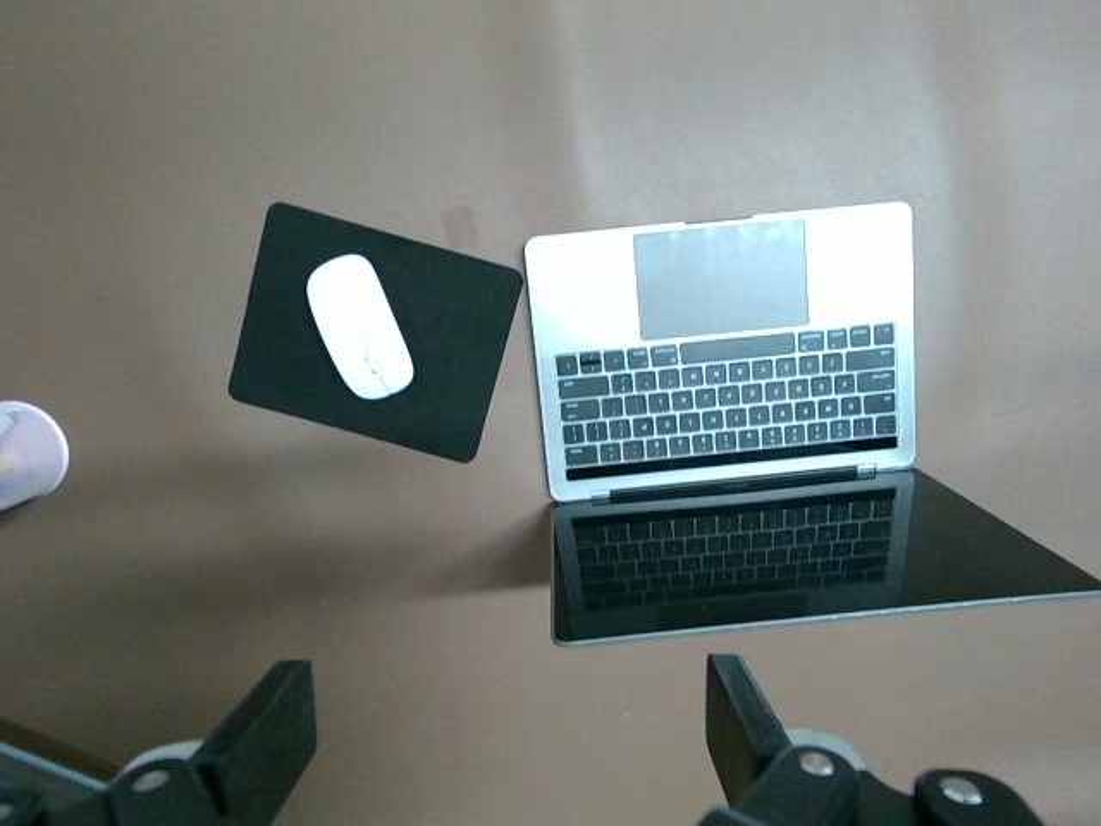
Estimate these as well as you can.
### Estimate the white mouse's real width, not how big it looks in the image. (in mm) Reply in plain English.
Something like 57 mm.

### Tell me the distance from the viewpoint to the laptop located at (719, 357). (in mm) Reply in plain English.
Maybe 530 mm.

### How long is it, the white mouse, in mm? Reply in plain English.
It's about 113 mm long.

